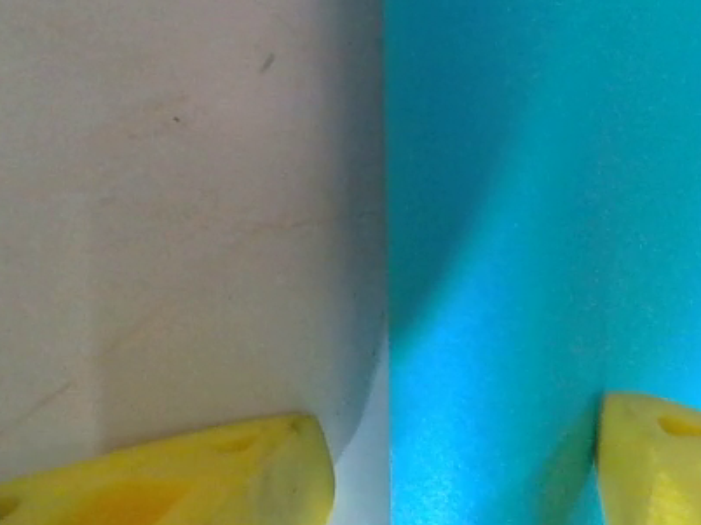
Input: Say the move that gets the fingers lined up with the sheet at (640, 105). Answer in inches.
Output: right 1.0 inches, up 1.6 inches
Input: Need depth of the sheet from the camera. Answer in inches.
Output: approximately 3.6 inches
